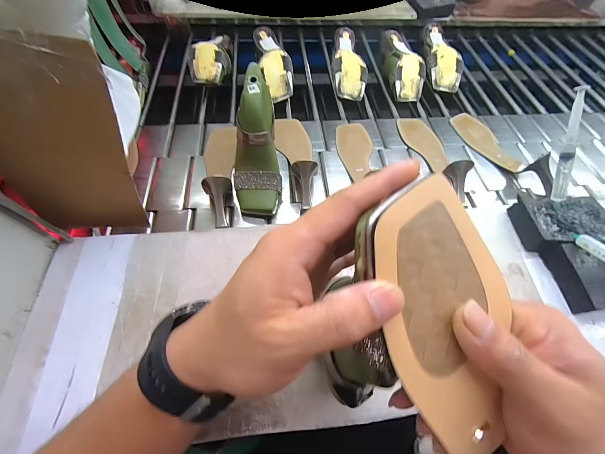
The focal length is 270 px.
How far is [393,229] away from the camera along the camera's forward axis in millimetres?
135

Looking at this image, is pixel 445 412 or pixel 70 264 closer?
pixel 445 412

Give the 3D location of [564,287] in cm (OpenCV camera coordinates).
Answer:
(35.5, 8.2, 36.8)

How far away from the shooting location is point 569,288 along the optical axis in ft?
1.19

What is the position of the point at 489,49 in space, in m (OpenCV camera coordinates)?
(0.580, -0.550, 0.843)

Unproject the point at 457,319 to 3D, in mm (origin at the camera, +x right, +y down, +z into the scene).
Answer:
(81, 48, 141)

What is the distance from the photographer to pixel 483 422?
156 mm

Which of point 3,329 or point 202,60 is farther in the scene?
point 202,60

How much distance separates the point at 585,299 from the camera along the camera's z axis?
13.54 inches

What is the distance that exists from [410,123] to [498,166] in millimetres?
203

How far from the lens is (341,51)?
2.122 ft

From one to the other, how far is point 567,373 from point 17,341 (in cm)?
47.9

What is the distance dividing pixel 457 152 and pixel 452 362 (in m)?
0.57

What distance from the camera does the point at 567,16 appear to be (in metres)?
0.92

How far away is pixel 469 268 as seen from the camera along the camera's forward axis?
0.15 m

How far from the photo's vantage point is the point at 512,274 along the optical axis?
382 mm

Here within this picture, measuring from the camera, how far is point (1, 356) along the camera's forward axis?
0.935ft

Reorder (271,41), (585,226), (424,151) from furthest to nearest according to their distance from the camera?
(271,41) → (424,151) → (585,226)

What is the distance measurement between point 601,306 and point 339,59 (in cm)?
64.6

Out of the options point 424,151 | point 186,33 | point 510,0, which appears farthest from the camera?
point 510,0

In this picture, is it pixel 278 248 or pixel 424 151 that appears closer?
pixel 278 248

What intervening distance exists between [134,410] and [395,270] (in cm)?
16.6

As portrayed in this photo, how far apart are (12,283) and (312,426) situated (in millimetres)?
375
